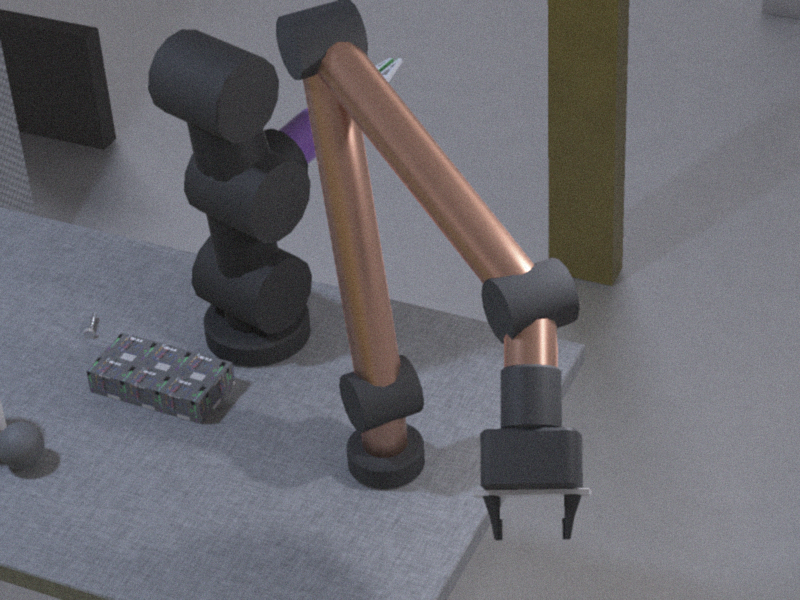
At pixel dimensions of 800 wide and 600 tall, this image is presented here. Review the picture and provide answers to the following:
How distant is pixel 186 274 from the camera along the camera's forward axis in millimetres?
2613

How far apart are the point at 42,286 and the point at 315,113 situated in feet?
2.34

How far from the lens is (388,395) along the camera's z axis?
7.166ft

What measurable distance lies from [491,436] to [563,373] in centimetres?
51.3

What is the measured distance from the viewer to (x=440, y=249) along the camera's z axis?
391.5 centimetres

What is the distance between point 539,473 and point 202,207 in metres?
0.64

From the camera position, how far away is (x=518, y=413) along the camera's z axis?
6.248 feet

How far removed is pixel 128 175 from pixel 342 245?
2163 millimetres

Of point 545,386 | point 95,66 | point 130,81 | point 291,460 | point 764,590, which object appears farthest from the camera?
point 130,81

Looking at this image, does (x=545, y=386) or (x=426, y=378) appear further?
(x=426, y=378)

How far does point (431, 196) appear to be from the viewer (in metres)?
1.96

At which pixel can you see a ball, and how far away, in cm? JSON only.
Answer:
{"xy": [21, 445], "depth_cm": 227.6}

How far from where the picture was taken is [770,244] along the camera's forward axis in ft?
12.70

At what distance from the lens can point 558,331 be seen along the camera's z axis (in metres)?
3.68

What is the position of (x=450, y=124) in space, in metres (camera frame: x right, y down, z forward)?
(0.114, -0.395, 4.295)

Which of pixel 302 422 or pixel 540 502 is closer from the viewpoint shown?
pixel 302 422

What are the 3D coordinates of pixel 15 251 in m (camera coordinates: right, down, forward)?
(-0.540, -0.068, 2.676)

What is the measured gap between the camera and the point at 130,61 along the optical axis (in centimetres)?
459.2
